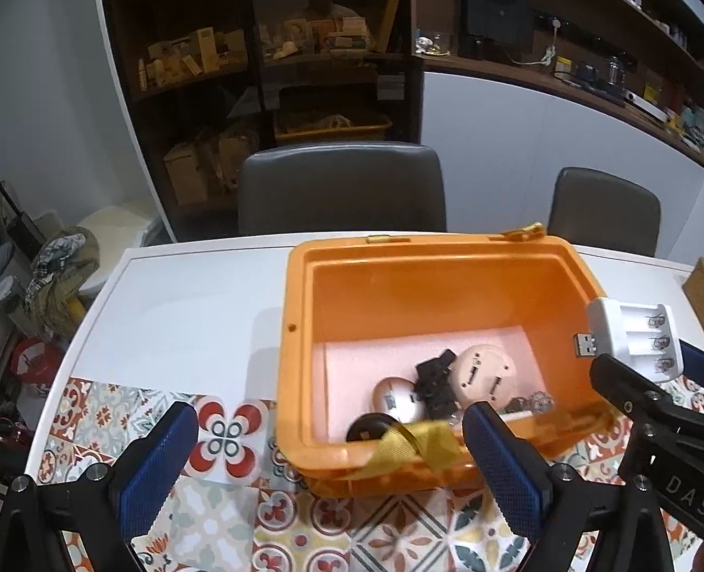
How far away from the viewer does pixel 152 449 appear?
0.236 ft

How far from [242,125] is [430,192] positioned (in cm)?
76.9

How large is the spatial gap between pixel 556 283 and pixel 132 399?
52.3 centimetres

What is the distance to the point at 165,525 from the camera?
218mm

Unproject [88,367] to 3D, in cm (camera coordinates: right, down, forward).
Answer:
(-39.1, 11.4, 34.9)

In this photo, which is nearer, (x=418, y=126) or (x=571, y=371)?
(x=571, y=371)

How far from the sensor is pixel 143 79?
0.701m

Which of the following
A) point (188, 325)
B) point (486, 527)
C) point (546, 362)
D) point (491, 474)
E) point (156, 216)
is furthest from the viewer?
point (156, 216)

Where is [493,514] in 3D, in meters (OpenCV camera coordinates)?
(0.144, 0.217, 0.234)

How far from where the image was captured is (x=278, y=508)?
9.67 inches

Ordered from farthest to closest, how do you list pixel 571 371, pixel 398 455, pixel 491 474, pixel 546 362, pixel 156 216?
pixel 156 216, pixel 546 362, pixel 571 371, pixel 398 455, pixel 491 474

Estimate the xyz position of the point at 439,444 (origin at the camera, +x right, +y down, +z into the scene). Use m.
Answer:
(0.048, 0.084, 0.153)

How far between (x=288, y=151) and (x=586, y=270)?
49.3 centimetres

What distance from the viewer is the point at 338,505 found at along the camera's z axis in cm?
25.0

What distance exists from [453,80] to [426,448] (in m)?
0.826

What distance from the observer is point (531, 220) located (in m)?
0.993

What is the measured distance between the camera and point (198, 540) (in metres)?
0.213

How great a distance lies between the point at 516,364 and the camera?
34.1cm

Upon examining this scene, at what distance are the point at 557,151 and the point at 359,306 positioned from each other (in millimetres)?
909

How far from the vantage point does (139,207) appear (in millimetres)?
1176

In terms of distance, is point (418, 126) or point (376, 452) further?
point (418, 126)

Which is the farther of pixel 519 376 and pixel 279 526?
pixel 519 376

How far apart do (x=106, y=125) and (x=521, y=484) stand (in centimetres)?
160.7
